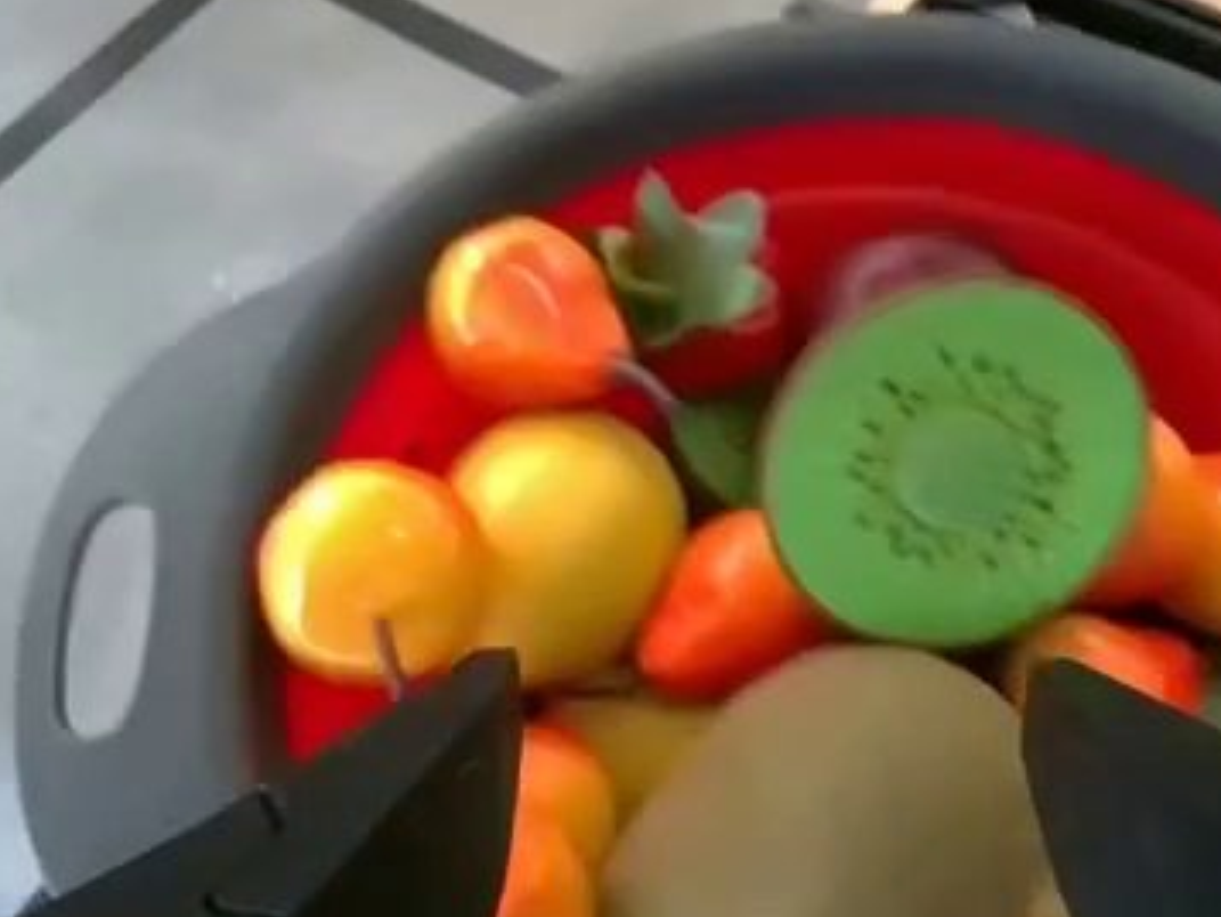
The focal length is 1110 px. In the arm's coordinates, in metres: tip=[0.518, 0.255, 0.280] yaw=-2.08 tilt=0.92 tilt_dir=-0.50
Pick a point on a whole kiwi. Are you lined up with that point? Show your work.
Whole kiwi: at (815, 850)
Spot straight below the gripper: (765, 813)
Offset right in the image ≈ 0.006 m
Offset up in the image ≈ -0.005 m
Image right, in the arm's axes = (cos(yaw), sin(yaw)) = (cos(-2.08), sin(-2.08)) = (-0.487, -0.873)
Image up, in the arm's axes = (-sin(yaw), cos(yaw)) = (0.873, -0.487)
Move = offset right × image right + offset up × image up = 0.006 × (-0.487, -0.873) + (-0.005) × (0.873, -0.487) = (-0.007, -0.003) m
Target = tip + move = (0.518, 0.255) + (-0.007, -0.003) = (0.511, 0.252) m
Distance to move = √((-0.007)² + (-0.003)²) = 0.008 m
Lined up (within 0.02 m)? 0.008 < 0.02, so yes
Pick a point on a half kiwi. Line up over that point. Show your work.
Half kiwi: at (952, 467)
Spot straight below the gripper: (765, 813)
Offset right in the image ≈ 0.025 m
Offset up in the image ≈ 0.041 m
Image right, in the arm's axes = (cos(yaw), sin(yaw)) = (cos(-2.08), sin(-2.08)) = (-0.487, -0.873)
Image up, in the arm's axes = (-sin(yaw), cos(yaw)) = (0.873, -0.487)
Move = offset right × image right + offset up × image up = 0.025 × (-0.487, -0.873) + 0.041 × (0.873, -0.487) = (0.024, -0.042) m
Target = tip + move = (0.518, 0.255) + (0.024, -0.042) = (0.542, 0.213) m
Distance to move = √(0.024² + (-0.042)²) = 0.048 m
Lined up before moving (within 0.02 m)? 0.048 ≥ 0.02, so no
